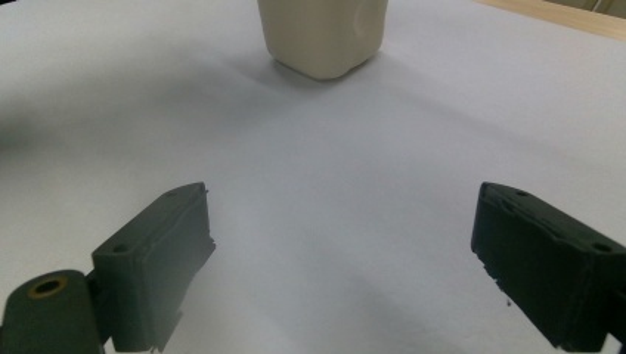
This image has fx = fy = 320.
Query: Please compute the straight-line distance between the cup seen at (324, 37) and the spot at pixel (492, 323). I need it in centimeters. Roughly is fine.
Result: Approximately 19 centimeters
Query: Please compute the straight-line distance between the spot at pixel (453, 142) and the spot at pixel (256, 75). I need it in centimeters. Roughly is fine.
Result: Approximately 16 centimeters
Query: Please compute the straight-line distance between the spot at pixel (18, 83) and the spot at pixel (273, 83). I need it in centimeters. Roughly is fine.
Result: Approximately 23 centimeters
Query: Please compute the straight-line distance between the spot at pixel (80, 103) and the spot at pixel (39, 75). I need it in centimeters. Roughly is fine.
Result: Approximately 8 centimeters
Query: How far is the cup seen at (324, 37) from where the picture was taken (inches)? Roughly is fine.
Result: Approximately 9 inches
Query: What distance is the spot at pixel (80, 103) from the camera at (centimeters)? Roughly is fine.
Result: Approximately 26 centimeters
